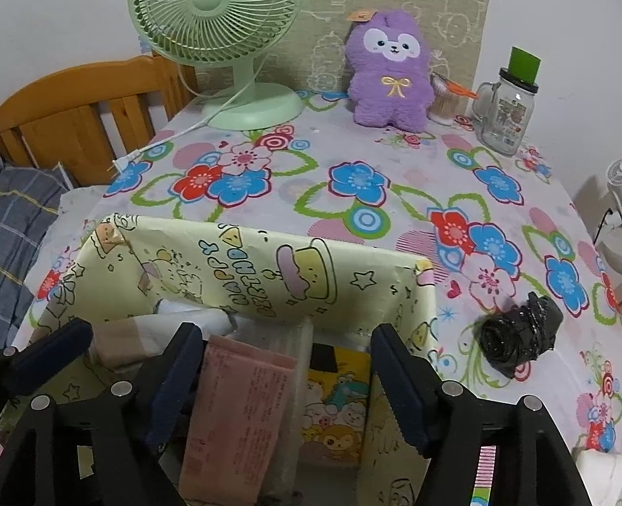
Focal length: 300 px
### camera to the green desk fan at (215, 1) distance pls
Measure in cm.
23.0

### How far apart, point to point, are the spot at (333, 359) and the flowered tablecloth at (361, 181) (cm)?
22.9

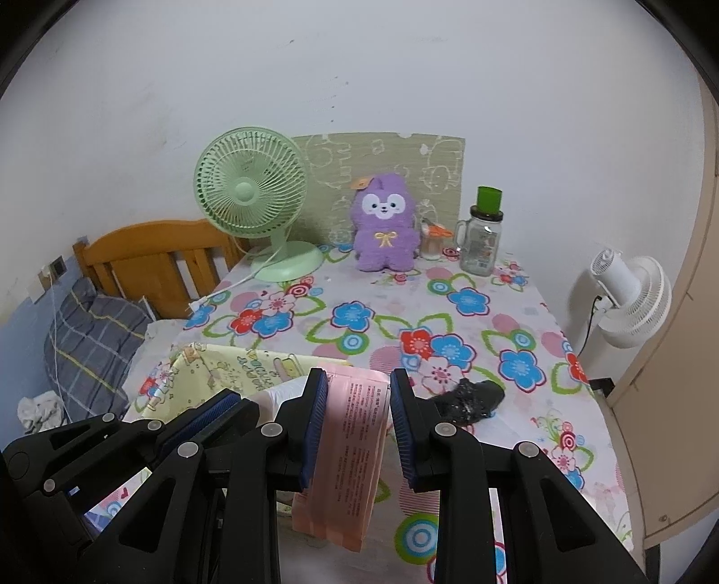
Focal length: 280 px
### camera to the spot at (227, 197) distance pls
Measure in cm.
41.6

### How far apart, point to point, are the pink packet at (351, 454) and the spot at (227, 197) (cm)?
45.7

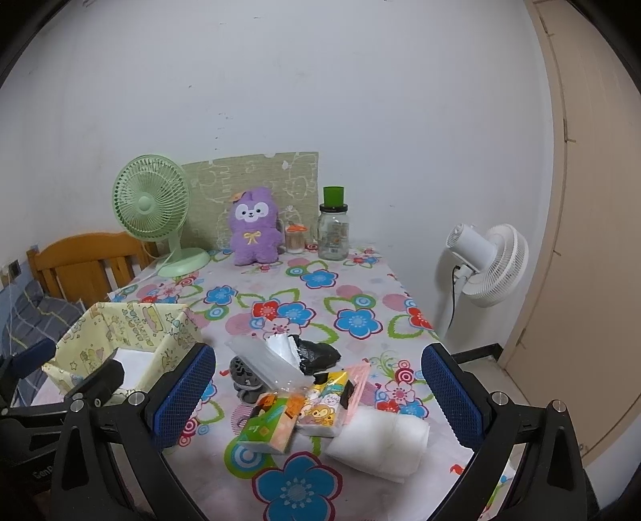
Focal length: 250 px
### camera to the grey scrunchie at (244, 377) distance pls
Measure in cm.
24.9

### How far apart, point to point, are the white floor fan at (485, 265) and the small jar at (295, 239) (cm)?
58.3

